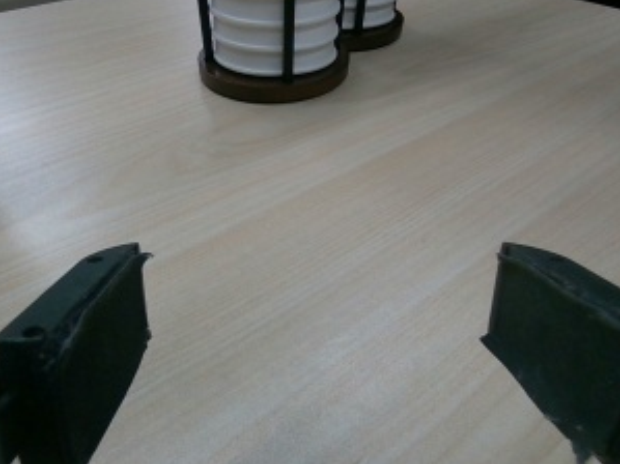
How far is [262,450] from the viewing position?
0.431 feet

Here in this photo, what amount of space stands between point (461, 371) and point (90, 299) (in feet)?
0.410

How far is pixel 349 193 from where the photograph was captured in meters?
0.223

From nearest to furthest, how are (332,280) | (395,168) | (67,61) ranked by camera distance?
(332,280), (395,168), (67,61)

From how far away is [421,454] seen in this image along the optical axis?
0.437 feet

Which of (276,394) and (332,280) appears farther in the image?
(332,280)

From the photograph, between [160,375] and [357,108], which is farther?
[357,108]

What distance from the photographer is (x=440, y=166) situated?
9.60 inches

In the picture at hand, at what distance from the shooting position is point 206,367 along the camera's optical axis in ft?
0.493

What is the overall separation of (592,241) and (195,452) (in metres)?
0.185

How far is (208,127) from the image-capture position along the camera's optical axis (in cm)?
26.6

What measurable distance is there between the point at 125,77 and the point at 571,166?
0.289 meters

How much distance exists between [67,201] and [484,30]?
360mm

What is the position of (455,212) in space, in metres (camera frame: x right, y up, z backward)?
(0.068, 0.009, -0.216)

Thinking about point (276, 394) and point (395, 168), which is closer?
point (276, 394)

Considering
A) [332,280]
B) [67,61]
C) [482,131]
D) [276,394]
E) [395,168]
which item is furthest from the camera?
[67,61]

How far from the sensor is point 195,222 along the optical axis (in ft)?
0.669

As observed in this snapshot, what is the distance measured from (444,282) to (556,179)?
0.103 meters

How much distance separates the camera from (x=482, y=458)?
5.25 inches

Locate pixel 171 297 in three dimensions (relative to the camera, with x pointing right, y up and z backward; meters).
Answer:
(-0.054, -0.025, -0.172)

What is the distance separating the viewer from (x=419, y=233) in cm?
20.4

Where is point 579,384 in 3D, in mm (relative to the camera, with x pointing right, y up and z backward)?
(44, -25, -76)

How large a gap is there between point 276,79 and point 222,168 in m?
0.085
